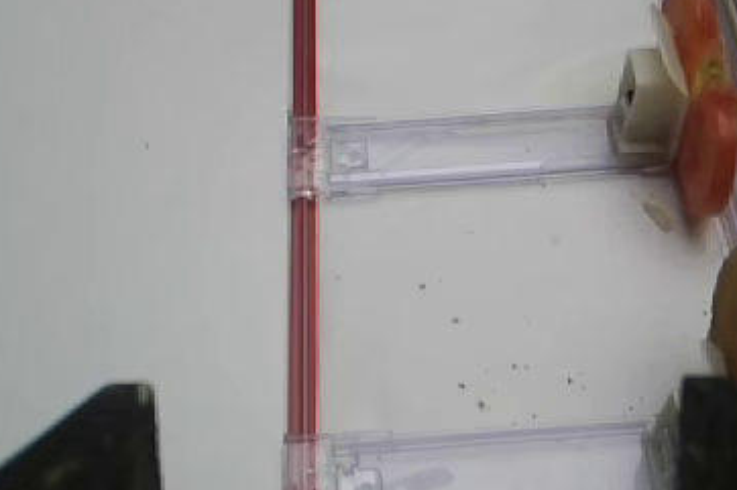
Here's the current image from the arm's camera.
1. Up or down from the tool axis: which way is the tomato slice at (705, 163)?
down
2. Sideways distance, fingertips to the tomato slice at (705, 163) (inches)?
right 4.1 in
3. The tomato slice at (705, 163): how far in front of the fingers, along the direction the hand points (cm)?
22.9 cm
